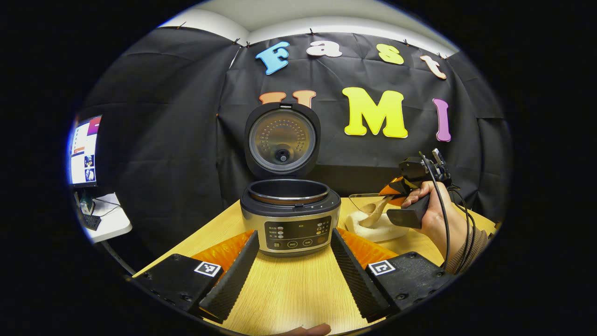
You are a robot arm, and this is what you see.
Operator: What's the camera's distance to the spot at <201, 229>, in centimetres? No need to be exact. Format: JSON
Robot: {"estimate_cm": 32}
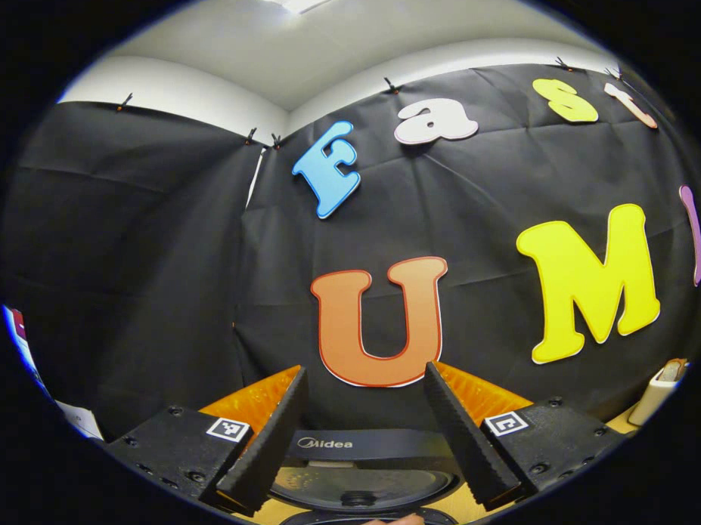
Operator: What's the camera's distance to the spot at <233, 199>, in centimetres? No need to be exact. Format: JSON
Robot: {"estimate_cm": 69}
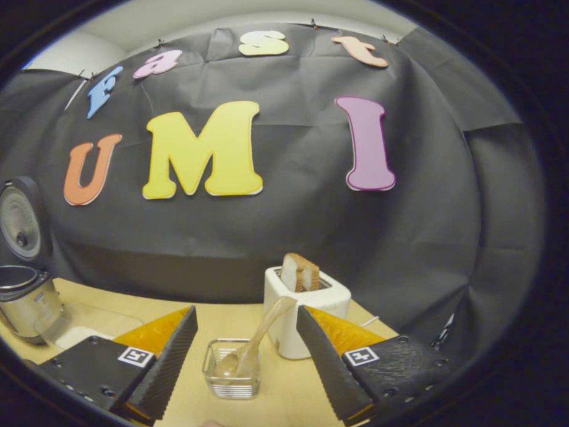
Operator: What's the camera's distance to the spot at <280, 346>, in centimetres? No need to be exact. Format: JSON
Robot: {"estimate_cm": 29}
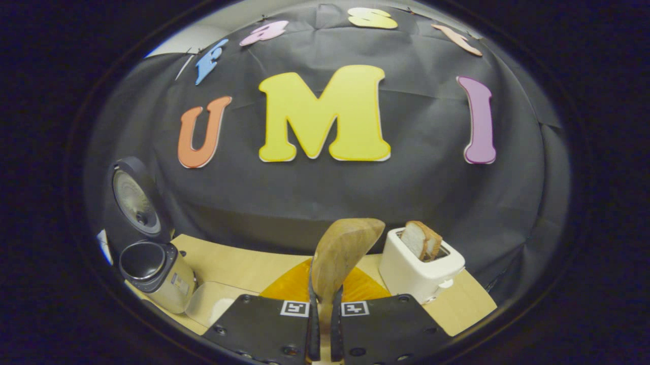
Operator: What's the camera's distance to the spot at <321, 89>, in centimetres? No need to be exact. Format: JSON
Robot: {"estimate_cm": 36}
